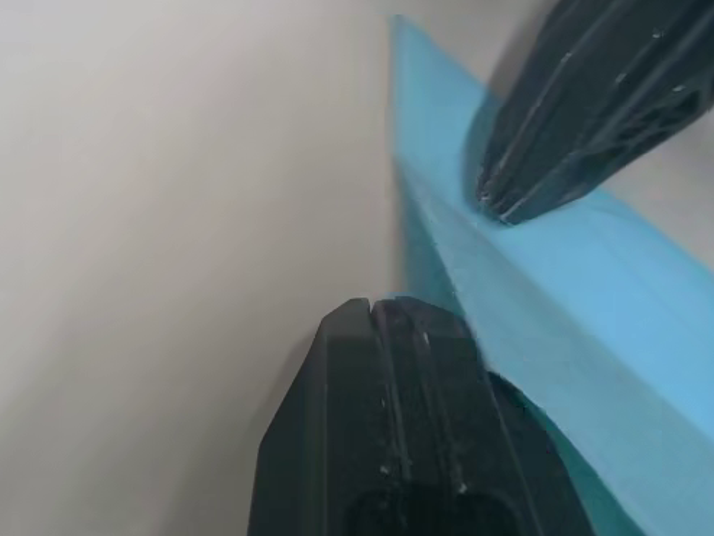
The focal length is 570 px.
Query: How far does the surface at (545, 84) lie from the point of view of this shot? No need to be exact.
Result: Somewhere near 4 inches.
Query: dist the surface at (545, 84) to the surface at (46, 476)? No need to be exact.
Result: I get 4 inches.
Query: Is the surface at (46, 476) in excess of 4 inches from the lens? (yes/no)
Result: No.
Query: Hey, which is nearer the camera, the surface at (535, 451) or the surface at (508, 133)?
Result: The surface at (535, 451) sits closer.
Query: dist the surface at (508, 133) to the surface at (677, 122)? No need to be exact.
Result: Best guess: 1 inch.
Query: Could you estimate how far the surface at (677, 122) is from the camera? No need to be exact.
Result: The camera is 4 inches from the surface at (677, 122).
